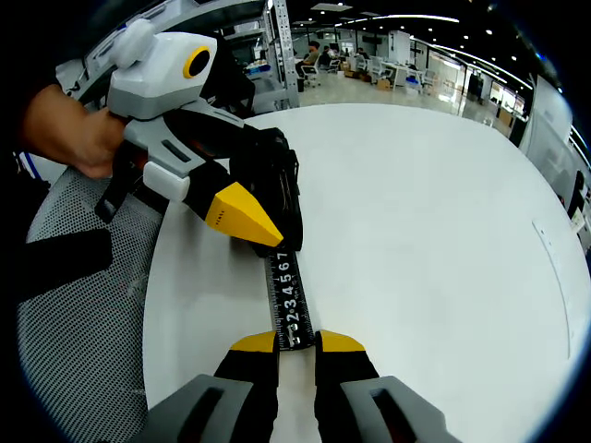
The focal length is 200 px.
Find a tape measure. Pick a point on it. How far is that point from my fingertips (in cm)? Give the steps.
Where the fingertips would meet: pixel (304, 323), depth ~ 12.5 cm
Tape measure: pixel (288, 304), depth ~ 11.7 cm
Forward = object depth - fingertip depth = 11.7 - 12.5 = -0.8 cm
Right of the fingertips ~ -1.0 cm
Down from the fingertips ~ -1.8 cm
Total distance = sqrt(forward**2 + right**2 + down**2) = sqrt((-0.8)**2 + (-1.0)**2 + (-1.8)**2) = 2.2 cm
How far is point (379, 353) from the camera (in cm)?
11.2
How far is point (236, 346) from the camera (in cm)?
7.9
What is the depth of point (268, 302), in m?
0.145
